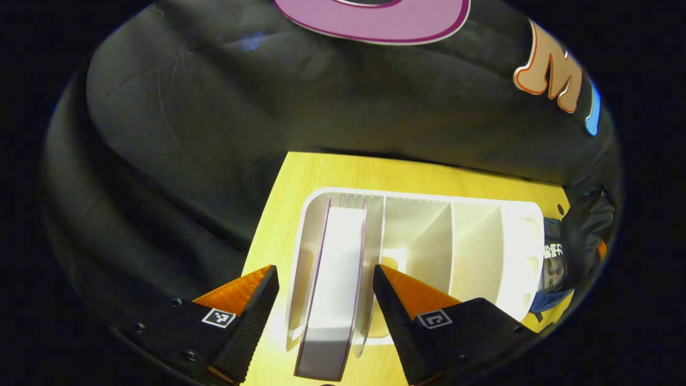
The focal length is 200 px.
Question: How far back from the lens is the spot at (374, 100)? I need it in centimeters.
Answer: 28.8 cm

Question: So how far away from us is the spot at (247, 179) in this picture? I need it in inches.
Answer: 17.6 in

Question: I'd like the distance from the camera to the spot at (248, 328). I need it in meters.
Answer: 0.067 m

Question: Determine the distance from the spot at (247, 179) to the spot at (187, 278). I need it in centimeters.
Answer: 35.9 cm

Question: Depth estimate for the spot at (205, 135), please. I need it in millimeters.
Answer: 316 mm

